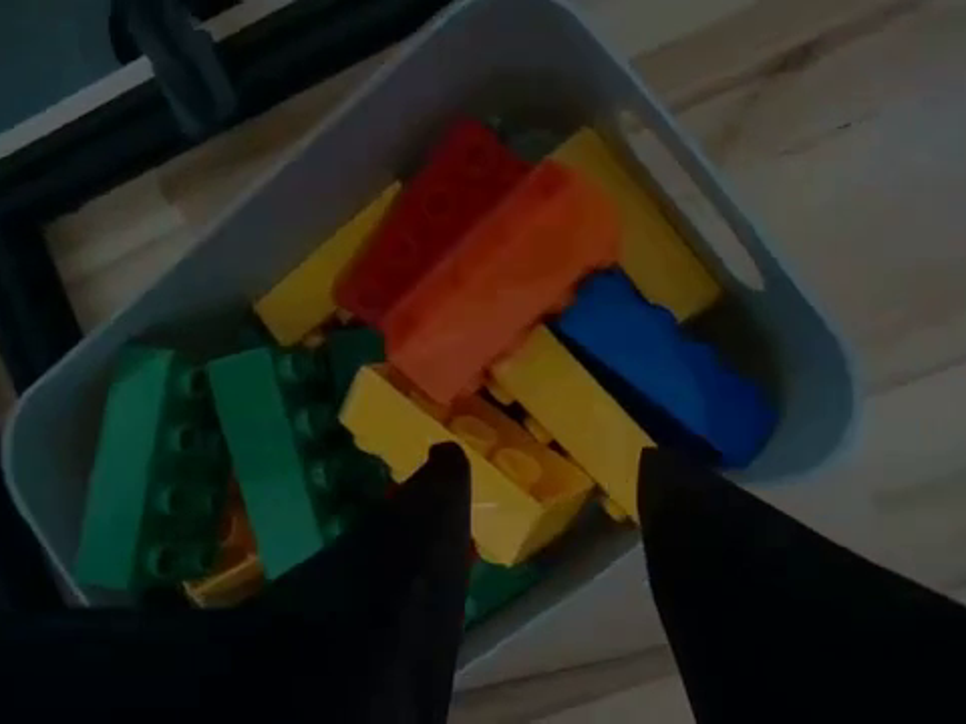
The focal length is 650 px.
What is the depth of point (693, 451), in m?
0.175
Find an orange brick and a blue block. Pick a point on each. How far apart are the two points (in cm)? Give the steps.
Orange brick: at (544, 240), depth ≈ 15.7 cm
Blue block: at (701, 409), depth ≈ 16.8 cm
Gap in the image plane ≈ 5.8 cm
Depth gap = 16.8 − 15.7 = 1.1 cm
Total distance = √(gap in the image plane² + depth gap²) = √(5.8² + 1.1²) = 5.9 cm
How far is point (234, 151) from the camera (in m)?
0.248
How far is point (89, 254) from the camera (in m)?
0.260
